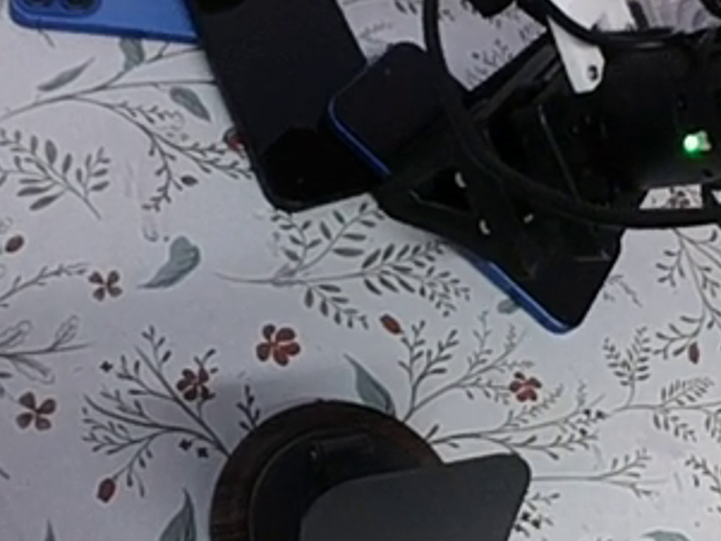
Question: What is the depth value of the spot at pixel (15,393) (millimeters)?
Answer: 264 millimetres

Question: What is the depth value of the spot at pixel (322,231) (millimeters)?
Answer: 335 millimetres

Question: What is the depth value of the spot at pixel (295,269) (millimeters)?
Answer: 323 millimetres

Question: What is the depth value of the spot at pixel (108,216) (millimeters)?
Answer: 306 millimetres

